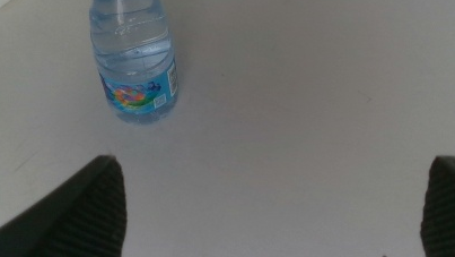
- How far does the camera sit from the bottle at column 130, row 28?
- roughly 38 centimeters
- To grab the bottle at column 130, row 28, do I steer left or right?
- left
